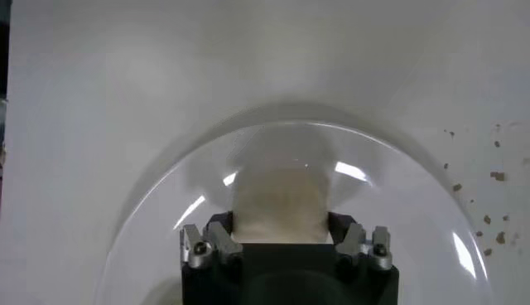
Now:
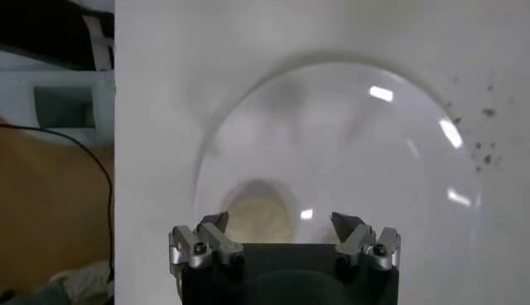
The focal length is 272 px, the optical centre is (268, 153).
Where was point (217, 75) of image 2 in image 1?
[140, 136]
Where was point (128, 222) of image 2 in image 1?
out of view
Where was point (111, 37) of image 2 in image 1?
hidden
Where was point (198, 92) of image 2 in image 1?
[115, 159]
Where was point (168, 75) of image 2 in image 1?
[77, 138]
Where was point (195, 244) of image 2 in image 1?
on the gripper
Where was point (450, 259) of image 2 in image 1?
out of view
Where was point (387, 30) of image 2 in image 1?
[360, 74]
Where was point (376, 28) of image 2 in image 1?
[345, 72]
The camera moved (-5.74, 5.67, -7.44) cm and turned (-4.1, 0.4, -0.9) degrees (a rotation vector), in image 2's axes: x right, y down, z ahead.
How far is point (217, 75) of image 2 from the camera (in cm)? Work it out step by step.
Match in image 1: (140, 136)
Lens distortion: small
With the camera's turn undone = (140, 136) rotated by (4.1, -0.4, 0.9) degrees = (137, 114)
Parallax in x = 137 - 217 = -80 px
Pixels from centre = 137 - 268 = -131 px
Depth = (focal length · move right - pixels from centre · move ahead) / parallax = (272 · (-5.74) - (-131) · (-7.44)) / (-80) = (-1561.28 - 974.64) / (-80) = -2535.92 / (-80) = 31.7 cm
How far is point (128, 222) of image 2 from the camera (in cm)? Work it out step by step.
Match in image 1: out of view, so can't triangulate
Estimated depth ≈ 31.6 cm
